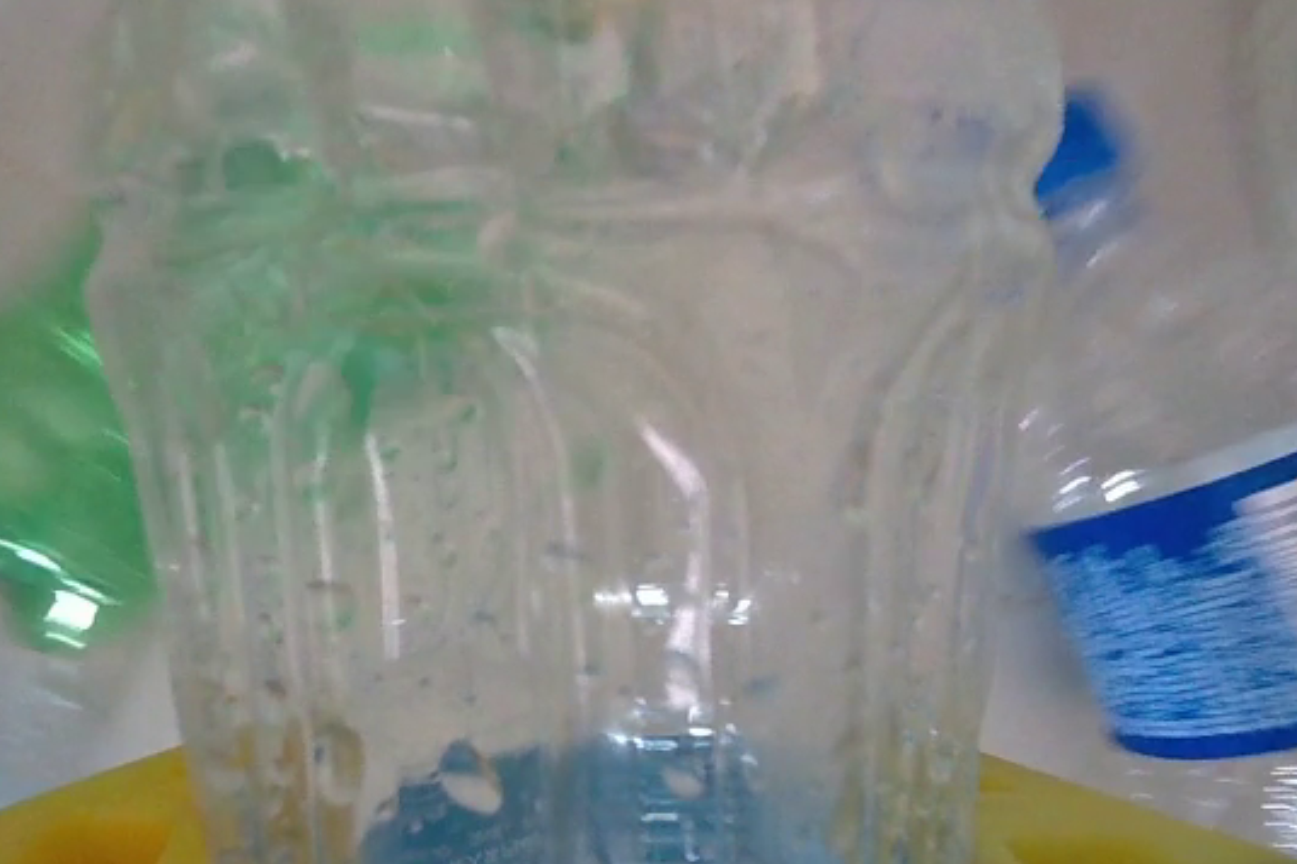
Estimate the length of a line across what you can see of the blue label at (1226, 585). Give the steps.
Real span ≈ 4.0 cm
Edges: (1196, 488), (1279, 749)
Apparent span = sqrt((1279 - 1196)^2 + (749 - 488)^2) = 274 px
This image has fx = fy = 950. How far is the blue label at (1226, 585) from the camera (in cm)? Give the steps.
Distance = focal length * real span / apparent span = 950 * 4.0 / 274 = 13.9 cm
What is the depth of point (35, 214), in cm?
21.2
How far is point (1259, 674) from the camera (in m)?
0.141
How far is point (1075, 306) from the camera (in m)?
0.201
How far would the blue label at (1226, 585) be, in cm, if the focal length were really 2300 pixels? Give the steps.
Distance = focal length * real span / apparent span = 2300 * 4.0 / 274 = 33.6 cm
